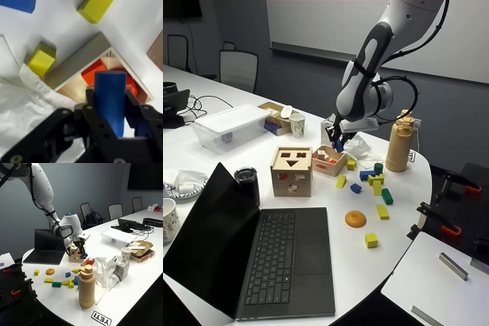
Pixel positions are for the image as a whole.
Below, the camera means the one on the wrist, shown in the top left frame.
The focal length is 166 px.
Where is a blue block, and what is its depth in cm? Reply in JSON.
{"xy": [110, 106], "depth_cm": 14.2}
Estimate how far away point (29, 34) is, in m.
0.276
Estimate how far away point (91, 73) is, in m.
0.297
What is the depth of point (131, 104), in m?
0.136
